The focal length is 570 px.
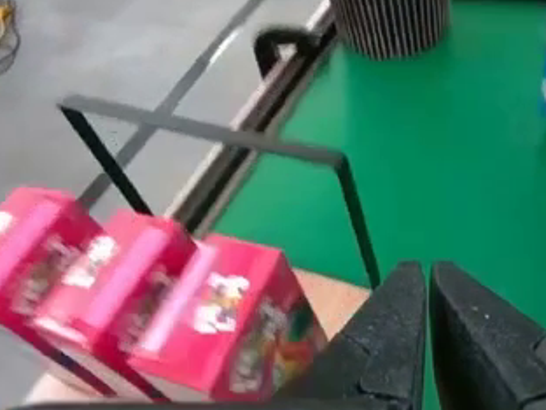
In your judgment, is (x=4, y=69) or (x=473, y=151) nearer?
(x=473, y=151)

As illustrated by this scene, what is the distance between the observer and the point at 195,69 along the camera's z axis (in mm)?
2217

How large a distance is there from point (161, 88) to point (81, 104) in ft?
6.155

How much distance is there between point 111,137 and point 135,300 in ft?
6.188

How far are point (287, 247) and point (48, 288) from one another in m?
0.203

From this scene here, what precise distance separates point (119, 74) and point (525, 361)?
2398 millimetres

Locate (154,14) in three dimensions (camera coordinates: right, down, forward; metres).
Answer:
(-0.499, -0.827, 2.558)

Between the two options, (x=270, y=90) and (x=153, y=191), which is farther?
(x=153, y=191)

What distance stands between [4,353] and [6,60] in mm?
1505

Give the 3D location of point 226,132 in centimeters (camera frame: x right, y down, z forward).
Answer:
(-2.4, -4.0, 31.6)

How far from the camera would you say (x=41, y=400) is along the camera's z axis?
40.3 cm

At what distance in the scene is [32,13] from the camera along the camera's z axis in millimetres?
2856

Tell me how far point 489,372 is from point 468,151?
1.490ft

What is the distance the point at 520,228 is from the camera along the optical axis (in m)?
0.423

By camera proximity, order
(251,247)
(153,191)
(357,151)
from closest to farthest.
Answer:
(251,247), (357,151), (153,191)

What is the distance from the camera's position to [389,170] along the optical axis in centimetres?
50.2

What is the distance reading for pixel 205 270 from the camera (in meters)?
0.277

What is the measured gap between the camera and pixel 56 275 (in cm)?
33.7

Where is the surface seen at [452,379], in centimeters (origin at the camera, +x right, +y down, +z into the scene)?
(2.7, 2.6, 8.1)

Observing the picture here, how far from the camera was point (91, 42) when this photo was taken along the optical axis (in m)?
2.535

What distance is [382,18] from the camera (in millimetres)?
556

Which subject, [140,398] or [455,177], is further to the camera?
[455,177]

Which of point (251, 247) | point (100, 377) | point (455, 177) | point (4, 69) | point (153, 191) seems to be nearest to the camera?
point (251, 247)
